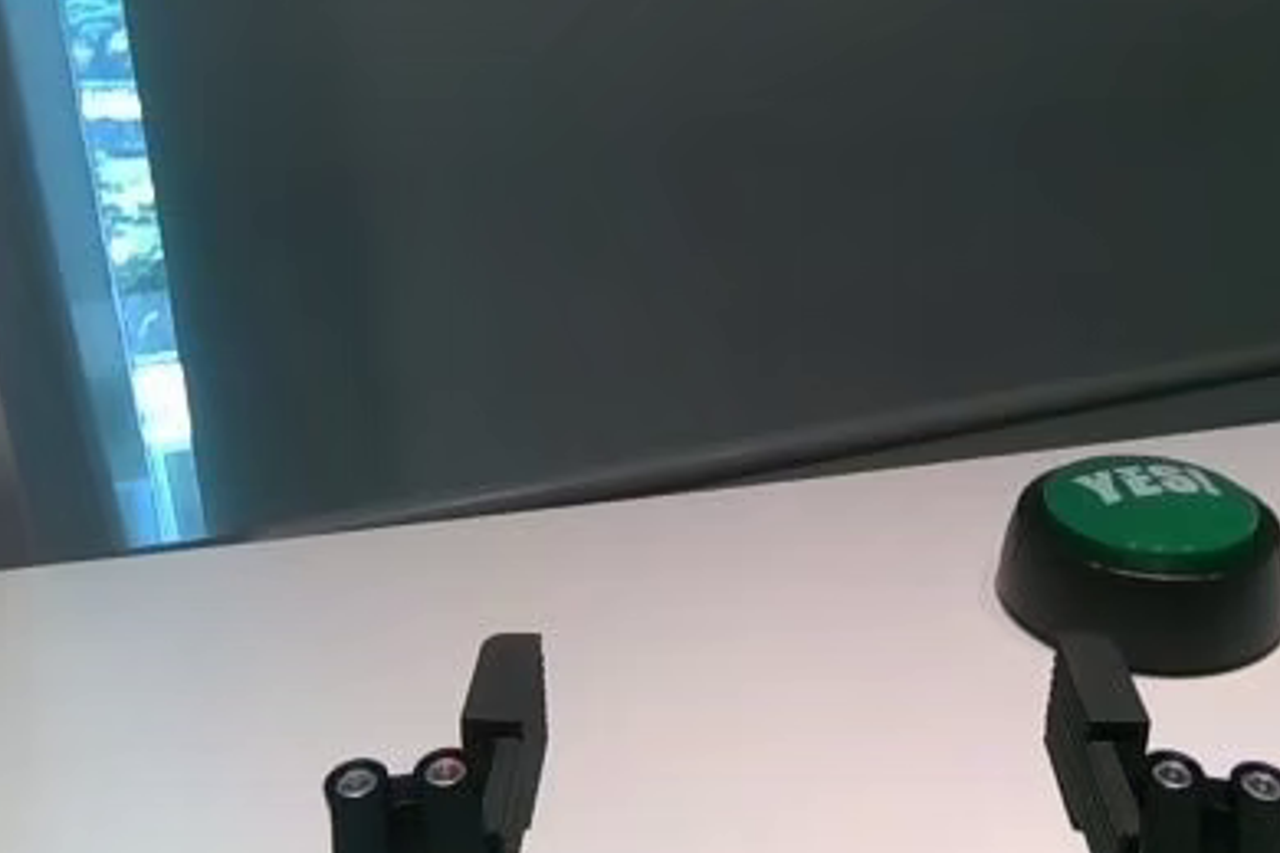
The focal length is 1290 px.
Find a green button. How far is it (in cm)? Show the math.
Position in the image: (1147, 513)
Endpoints: (1043, 501), (1258, 528)
Size in pixels = sqrt((1258 - 1043)^2 + (528 - 501)^2) = 217 px
True size: about 6.1 cm
Depth = focal length * true size / size in pixels = 1290 * 6.1 / 217 = 36.3 cm
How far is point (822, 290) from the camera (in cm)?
93.0
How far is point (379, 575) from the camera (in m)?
0.422
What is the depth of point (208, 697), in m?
0.361
